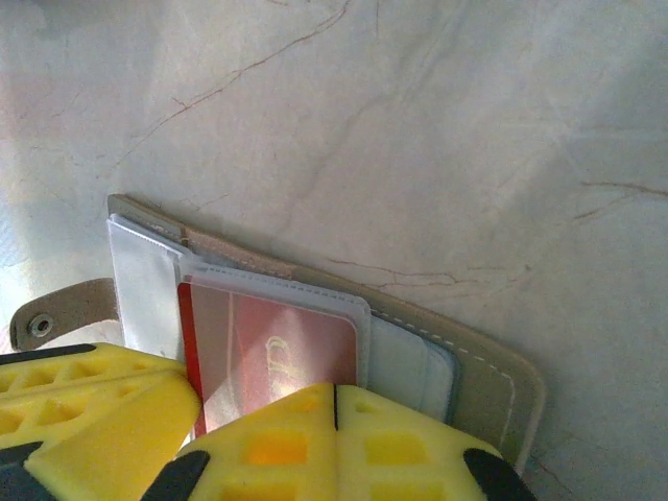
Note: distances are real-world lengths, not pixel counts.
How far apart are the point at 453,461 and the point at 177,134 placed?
0.113 m

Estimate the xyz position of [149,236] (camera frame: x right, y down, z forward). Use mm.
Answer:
(-60, -5, 136)

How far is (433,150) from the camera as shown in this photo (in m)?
0.073

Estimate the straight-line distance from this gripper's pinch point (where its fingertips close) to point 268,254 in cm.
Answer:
4.2

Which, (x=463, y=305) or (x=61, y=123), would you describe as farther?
(x=61, y=123)

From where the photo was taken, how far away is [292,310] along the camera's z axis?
0.092 metres

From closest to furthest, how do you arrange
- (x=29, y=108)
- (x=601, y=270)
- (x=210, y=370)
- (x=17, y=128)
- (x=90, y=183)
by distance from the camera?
(x=601, y=270) → (x=210, y=370) → (x=90, y=183) → (x=29, y=108) → (x=17, y=128)

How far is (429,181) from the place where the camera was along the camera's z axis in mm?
75

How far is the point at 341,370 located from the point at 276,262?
0.111 ft

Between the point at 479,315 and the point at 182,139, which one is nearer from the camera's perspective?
the point at 479,315

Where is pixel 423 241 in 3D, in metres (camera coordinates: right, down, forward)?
(0.018, -0.002, 0.079)

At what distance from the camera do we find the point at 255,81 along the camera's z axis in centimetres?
9.7

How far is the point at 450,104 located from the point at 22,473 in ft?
0.370

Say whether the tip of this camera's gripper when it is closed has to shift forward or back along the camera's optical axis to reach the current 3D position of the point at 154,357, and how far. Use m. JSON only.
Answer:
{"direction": "forward", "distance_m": 0.031}

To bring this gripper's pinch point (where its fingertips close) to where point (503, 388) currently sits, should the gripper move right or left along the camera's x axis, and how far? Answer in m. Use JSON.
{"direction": "right", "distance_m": 0.029}

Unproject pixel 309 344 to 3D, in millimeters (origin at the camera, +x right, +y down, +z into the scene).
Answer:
(-4, 21, 92)

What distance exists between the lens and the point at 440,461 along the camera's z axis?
6.1cm

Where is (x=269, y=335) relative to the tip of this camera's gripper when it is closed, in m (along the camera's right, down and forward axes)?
(-0.016, -0.015, 0.005)

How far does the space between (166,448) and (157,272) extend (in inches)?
2.16

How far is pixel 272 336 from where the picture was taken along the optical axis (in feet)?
0.320

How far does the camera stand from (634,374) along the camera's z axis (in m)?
0.061

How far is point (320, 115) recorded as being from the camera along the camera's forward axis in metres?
0.087

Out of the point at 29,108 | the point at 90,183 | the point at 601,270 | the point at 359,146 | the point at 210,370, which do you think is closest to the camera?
the point at 601,270

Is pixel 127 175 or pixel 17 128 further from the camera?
pixel 17 128

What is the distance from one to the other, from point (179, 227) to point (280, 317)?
0.058 m

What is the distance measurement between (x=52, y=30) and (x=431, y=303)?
0.607 ft

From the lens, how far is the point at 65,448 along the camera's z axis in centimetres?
9.1
